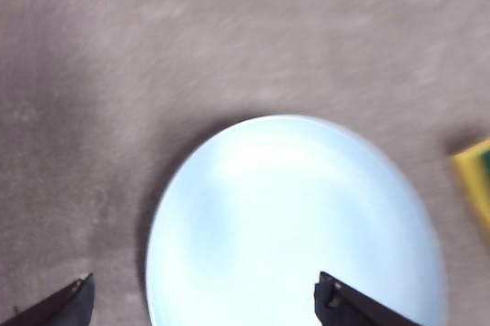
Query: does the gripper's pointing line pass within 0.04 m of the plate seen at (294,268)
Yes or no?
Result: no
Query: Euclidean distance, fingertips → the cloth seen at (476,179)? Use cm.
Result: about 30.1 cm
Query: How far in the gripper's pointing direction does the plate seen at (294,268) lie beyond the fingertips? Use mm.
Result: about 139 mm
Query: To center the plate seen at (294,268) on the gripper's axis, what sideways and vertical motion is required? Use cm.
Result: 5.8 cm to the right, 6.6 cm down
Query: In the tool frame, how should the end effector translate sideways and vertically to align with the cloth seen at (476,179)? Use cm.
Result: 21.4 cm to the right, 2.6 cm down
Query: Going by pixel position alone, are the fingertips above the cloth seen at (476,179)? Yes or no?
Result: no
